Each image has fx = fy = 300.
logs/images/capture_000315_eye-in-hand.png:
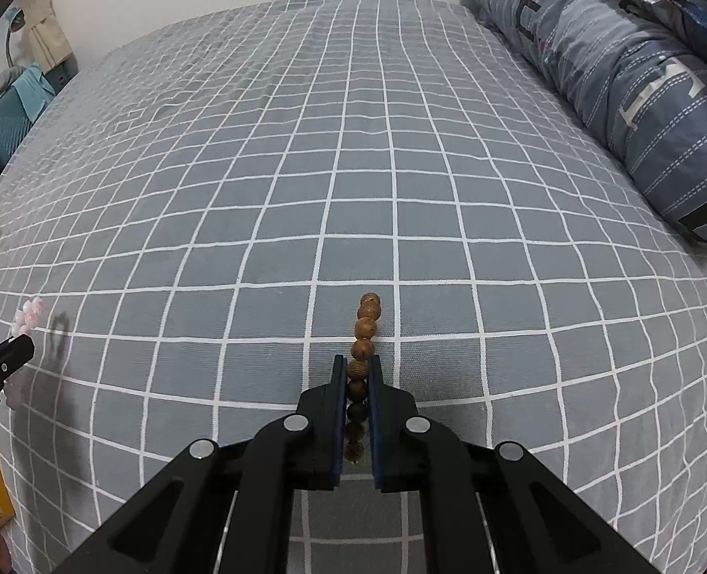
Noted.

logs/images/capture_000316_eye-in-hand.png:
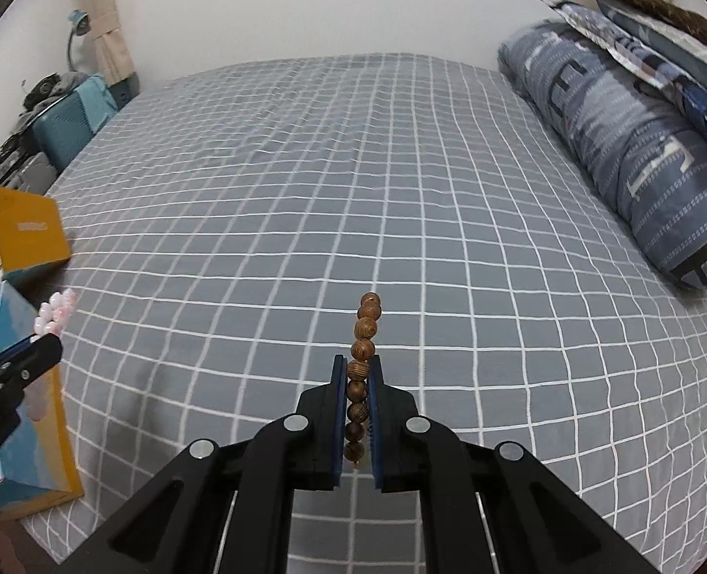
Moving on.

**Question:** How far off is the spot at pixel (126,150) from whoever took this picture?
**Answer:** 59.6 cm

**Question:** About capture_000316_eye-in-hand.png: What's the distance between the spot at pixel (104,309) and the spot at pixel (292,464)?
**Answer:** 37.3 cm

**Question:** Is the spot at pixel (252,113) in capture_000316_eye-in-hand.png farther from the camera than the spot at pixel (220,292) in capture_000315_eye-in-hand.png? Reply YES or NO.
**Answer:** YES

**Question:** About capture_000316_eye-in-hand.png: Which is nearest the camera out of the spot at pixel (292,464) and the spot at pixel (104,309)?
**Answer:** the spot at pixel (292,464)

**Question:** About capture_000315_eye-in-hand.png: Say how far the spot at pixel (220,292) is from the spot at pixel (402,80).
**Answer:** 37.6 cm

